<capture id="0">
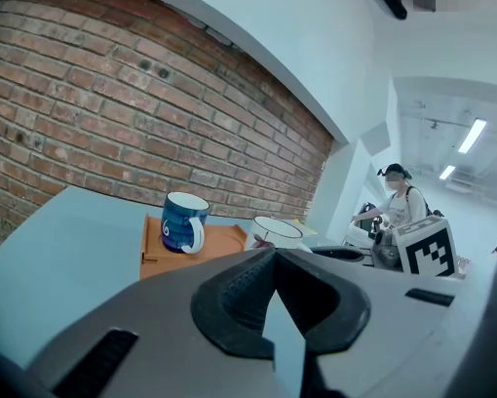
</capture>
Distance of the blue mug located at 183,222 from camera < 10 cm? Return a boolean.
false
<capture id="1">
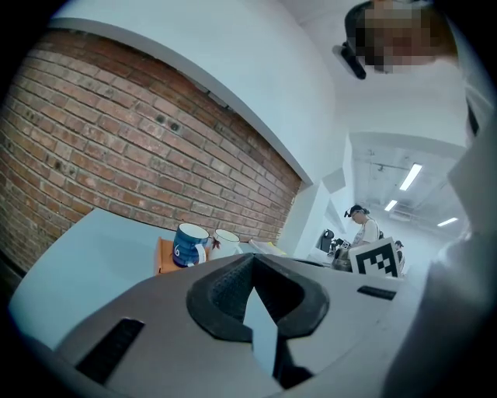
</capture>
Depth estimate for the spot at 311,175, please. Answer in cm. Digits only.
90.9
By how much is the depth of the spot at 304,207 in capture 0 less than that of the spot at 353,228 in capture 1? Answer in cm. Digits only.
245.9
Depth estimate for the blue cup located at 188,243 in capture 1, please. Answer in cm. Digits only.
21.5
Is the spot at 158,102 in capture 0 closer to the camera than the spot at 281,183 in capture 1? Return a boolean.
true
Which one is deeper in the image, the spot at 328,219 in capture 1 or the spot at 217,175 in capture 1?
spot at 328,219 in capture 1
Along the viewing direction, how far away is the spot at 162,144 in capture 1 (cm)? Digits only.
39.3
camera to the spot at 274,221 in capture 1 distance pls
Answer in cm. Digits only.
95.6
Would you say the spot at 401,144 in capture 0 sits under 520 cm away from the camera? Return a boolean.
true
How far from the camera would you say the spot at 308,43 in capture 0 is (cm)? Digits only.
39.5
